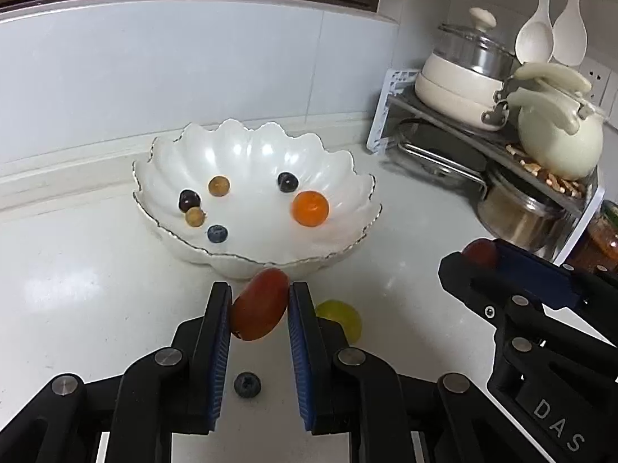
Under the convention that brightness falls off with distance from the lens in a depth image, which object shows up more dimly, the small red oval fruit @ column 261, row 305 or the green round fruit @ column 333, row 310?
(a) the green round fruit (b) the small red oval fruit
(a)
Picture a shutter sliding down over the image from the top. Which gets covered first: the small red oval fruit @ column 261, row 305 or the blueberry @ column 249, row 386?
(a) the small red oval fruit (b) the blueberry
(a)
